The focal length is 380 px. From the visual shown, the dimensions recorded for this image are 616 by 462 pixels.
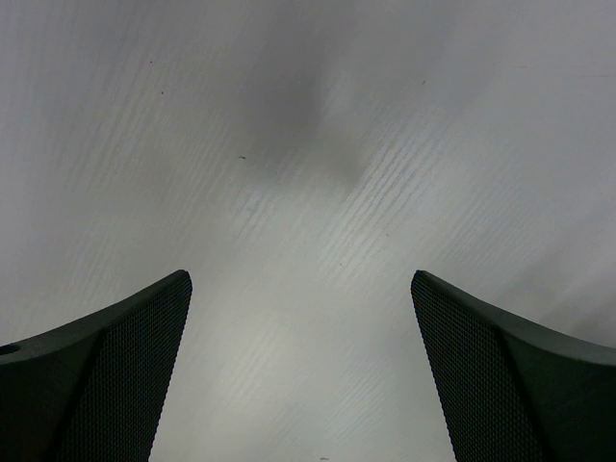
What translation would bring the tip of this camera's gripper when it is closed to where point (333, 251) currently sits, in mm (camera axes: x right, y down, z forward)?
(16, -9, 47)

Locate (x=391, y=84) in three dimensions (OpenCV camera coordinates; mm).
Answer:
(34, -62, 156)

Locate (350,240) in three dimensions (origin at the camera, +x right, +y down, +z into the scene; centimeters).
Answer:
(2.1, 0.4, 19.4)

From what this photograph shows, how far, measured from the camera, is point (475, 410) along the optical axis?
9.9 cm

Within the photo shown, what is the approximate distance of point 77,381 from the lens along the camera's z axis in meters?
0.076

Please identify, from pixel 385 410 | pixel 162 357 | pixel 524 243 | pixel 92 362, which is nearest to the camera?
pixel 92 362

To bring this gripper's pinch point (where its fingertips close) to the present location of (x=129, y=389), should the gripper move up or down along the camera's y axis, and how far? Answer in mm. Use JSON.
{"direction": "down", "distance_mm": 23}

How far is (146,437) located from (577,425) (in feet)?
0.352

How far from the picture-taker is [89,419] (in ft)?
0.266

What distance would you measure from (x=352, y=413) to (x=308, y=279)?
12.7cm

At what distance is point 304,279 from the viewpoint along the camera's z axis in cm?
20.4

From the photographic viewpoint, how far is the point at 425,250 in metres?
0.201

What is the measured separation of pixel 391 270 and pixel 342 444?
0.166 m

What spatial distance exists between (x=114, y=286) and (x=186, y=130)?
95 mm

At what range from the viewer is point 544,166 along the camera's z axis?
0.597 feet

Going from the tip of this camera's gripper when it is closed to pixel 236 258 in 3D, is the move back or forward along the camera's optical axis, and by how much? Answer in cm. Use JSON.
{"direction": "forward", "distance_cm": 4.4}

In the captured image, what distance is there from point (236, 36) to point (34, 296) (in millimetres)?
167

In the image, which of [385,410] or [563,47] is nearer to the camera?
[563,47]

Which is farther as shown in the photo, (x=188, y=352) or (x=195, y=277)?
(x=188, y=352)

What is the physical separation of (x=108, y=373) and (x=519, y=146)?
0.185 m

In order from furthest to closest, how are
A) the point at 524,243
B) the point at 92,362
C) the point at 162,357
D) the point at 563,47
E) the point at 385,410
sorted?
the point at 385,410
the point at 524,243
the point at 563,47
the point at 162,357
the point at 92,362

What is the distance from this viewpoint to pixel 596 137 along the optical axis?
176 mm

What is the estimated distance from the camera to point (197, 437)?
26.8cm

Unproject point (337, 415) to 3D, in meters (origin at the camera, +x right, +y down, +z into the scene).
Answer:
(0.020, 0.131, 0.270)

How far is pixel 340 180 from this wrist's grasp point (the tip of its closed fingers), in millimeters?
54

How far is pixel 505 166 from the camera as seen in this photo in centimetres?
18.0

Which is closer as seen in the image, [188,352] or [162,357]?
[162,357]
